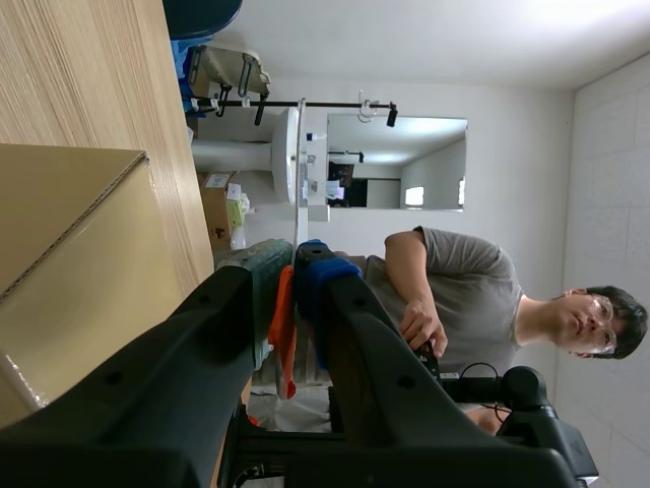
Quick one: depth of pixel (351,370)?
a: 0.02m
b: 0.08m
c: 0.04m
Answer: b
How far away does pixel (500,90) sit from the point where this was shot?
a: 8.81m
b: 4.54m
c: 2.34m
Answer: c
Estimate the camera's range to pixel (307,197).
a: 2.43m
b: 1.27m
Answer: a
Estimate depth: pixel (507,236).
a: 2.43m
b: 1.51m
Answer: a
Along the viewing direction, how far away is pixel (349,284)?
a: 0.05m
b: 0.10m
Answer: b
